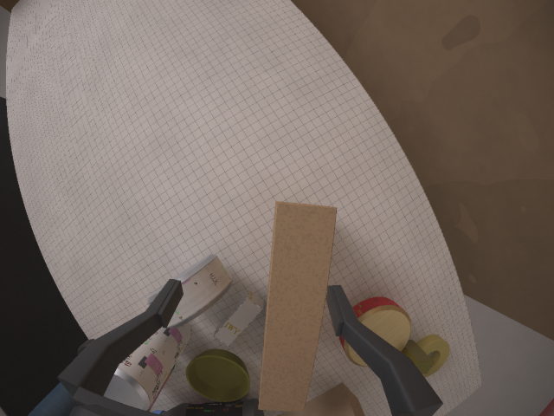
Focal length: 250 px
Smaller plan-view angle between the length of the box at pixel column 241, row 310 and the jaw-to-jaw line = 53 degrees
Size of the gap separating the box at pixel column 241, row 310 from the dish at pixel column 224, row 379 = 18 mm
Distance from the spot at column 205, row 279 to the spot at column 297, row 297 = 77 mm
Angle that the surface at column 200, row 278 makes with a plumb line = 44 degrees
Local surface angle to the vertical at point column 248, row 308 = 90 degrees
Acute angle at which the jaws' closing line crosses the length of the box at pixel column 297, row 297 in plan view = 86 degrees
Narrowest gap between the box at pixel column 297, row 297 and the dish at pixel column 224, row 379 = 18 mm
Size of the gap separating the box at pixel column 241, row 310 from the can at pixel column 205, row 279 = 23 mm
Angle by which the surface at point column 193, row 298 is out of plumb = 64 degrees
